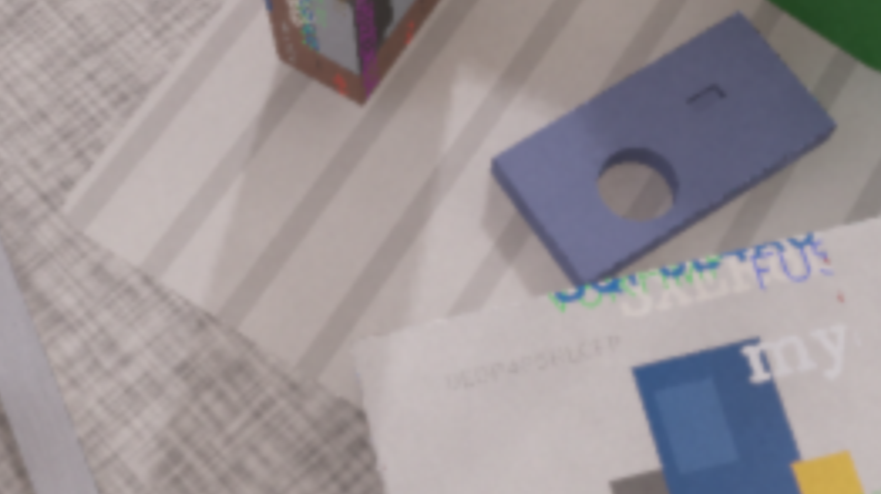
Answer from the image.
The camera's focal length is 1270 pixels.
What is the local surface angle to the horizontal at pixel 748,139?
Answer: About 0°
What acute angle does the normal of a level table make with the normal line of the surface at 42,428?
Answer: About 0°
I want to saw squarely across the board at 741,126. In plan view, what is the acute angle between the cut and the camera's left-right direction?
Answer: About 56°
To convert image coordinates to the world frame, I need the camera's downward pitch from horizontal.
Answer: About 68°
